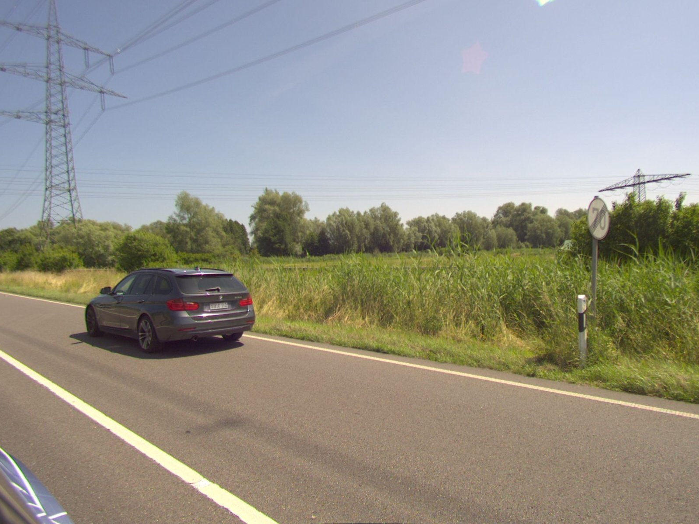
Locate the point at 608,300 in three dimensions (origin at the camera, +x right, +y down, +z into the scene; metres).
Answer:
(5.06, 0.74, 8.30)

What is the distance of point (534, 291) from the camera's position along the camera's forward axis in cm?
932

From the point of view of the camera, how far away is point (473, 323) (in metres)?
9.00

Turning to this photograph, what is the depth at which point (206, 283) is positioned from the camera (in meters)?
6.55

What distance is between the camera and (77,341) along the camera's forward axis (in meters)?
9.07

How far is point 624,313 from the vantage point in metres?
7.82

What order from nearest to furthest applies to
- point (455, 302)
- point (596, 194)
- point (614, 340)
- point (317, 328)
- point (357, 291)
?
point (614, 340), point (596, 194), point (317, 328), point (455, 302), point (357, 291)

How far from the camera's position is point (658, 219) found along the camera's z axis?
12948 millimetres

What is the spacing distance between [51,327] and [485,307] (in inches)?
415

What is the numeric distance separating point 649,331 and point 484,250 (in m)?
3.27

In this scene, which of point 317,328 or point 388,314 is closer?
point 317,328

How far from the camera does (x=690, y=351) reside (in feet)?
22.0

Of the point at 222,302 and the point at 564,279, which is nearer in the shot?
the point at 222,302

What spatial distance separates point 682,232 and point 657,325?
7.39 m

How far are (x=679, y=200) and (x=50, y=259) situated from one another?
6889 cm

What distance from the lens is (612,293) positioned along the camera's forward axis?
8.36 metres

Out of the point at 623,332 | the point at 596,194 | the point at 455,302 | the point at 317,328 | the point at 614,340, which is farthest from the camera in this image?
the point at 455,302

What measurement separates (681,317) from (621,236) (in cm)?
737

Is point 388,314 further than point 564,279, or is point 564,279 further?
point 388,314

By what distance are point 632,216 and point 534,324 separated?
7.59 m

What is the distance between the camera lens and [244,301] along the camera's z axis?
6493 mm

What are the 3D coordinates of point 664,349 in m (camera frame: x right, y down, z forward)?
(5.09, 1.39, 6.83)

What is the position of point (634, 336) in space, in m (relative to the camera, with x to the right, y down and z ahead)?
(5.14, 1.31, 7.66)
